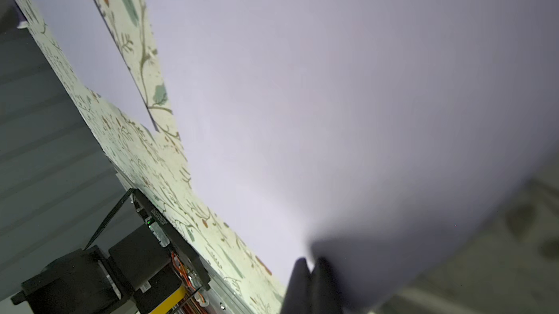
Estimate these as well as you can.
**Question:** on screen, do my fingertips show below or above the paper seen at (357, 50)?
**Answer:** Below

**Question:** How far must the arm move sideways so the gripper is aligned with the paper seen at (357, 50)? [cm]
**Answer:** Right by 0.7 cm

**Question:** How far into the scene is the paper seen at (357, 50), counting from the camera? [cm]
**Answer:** About 4.7 cm

